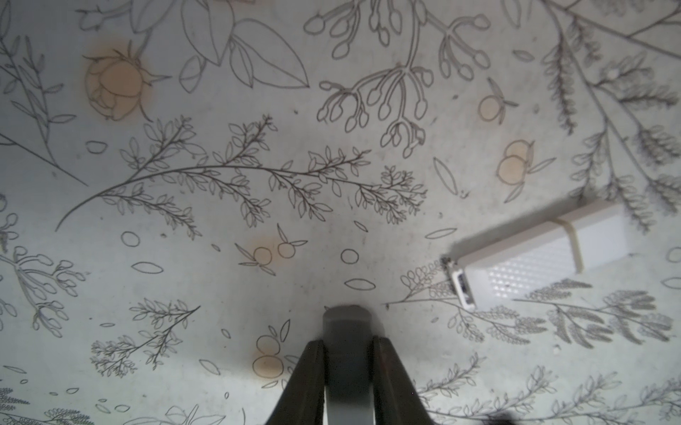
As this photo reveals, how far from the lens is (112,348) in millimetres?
95

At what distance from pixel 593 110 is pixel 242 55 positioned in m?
0.106

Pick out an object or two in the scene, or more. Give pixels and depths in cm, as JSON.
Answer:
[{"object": "grey usb flash drive", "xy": [346, 323], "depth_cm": 8.6}, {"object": "white drive", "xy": [534, 257], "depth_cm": 7.6}]

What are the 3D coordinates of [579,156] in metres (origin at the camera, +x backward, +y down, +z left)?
(-0.076, -0.017, -0.075)

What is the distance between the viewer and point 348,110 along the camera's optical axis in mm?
73

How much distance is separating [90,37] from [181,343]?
0.100 meters

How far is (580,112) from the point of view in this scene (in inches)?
2.86

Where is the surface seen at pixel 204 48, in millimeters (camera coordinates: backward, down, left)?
(-69, -44, 40)

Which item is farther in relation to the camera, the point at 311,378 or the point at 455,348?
the point at 455,348

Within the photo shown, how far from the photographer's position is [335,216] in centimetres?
8.1

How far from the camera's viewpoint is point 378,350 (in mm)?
83

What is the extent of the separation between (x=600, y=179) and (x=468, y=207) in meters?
0.043

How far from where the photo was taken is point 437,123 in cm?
7.4

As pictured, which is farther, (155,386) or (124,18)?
(155,386)

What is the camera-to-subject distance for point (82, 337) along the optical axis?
94mm

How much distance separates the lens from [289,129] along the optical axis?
7.5 centimetres

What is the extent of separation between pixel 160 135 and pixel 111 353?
0.284 feet
